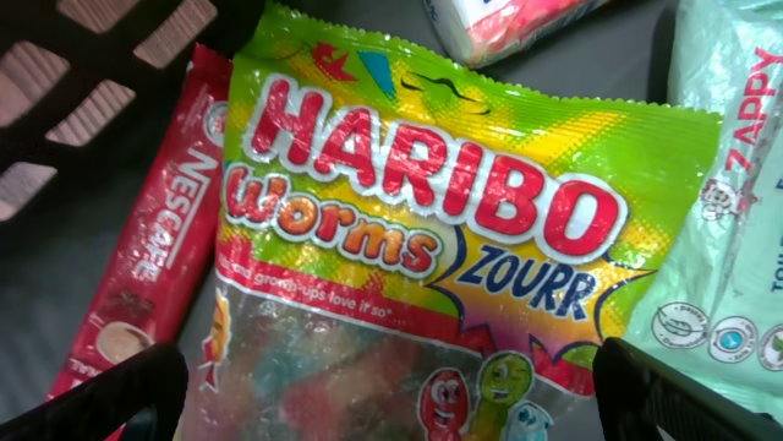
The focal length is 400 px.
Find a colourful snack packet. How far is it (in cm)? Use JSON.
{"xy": [455, 208], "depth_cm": 11.0}
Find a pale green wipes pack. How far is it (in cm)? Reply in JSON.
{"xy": [707, 314], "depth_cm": 11.0}
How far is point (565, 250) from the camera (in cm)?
10.8
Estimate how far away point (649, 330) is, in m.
0.113
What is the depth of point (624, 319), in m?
0.111
